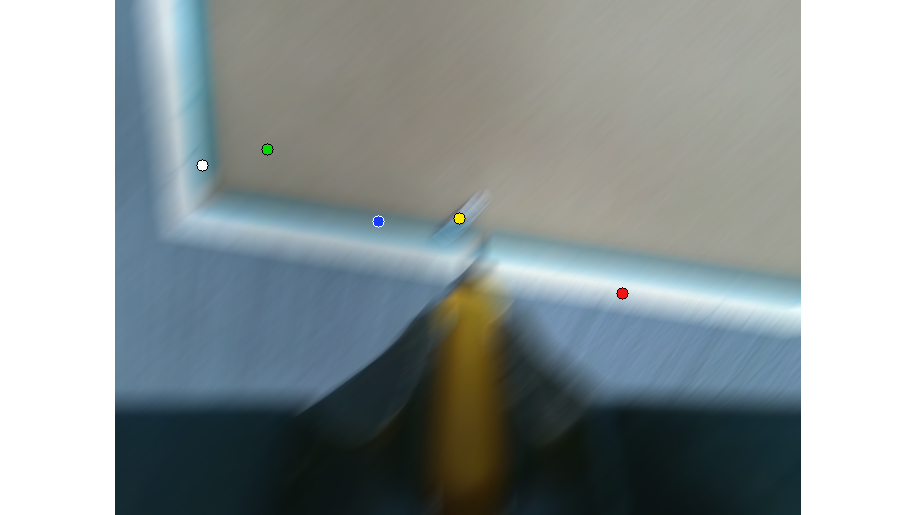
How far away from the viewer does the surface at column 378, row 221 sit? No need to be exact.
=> Approx. 232 millimeters
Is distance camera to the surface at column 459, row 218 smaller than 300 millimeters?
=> Yes
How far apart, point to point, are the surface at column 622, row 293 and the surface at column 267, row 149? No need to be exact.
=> Approx. 167 millimeters
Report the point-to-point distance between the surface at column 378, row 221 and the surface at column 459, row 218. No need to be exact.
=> Approx. 36 millimeters
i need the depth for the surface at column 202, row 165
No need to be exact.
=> Approx. 218 millimeters
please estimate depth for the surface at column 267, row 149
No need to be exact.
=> Approx. 219 millimeters
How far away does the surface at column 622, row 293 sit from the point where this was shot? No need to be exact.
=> Approx. 230 millimeters
